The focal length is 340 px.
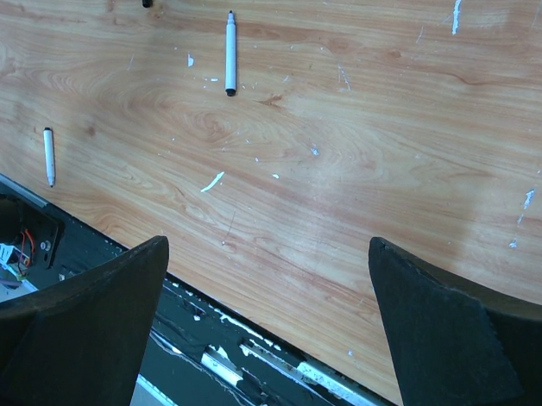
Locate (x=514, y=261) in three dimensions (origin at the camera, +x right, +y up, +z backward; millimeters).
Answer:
(167, -40, -228)

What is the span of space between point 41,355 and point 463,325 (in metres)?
0.092

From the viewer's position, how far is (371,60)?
27.4 centimetres

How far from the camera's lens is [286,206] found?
30.5 cm

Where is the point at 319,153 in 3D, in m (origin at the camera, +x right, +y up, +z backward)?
(0.042, 0.043, -0.292)

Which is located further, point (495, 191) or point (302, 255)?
point (302, 255)

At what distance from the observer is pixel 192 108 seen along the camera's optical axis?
0.358m

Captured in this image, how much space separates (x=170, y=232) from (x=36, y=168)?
0.902 feet

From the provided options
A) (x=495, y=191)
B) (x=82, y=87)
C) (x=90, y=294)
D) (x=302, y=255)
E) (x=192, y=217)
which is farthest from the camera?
(x=82, y=87)

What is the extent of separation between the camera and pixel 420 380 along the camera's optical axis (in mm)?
99

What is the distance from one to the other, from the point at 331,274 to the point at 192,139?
0.199 metres

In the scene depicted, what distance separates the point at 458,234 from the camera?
243 mm

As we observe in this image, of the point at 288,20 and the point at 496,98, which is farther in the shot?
the point at 288,20

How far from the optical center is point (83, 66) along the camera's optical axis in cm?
44.4

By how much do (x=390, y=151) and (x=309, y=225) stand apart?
9.1 cm

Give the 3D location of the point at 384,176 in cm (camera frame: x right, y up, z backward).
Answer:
(9.1, 2.1, -26.8)

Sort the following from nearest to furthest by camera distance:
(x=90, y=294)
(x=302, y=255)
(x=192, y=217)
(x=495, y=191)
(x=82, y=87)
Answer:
(x=90, y=294) < (x=495, y=191) < (x=302, y=255) < (x=192, y=217) < (x=82, y=87)

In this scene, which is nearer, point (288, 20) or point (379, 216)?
point (379, 216)

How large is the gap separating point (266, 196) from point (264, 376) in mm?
167

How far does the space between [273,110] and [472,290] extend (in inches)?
10.08

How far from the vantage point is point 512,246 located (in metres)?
0.229

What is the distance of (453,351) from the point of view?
0.082m

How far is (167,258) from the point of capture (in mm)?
153
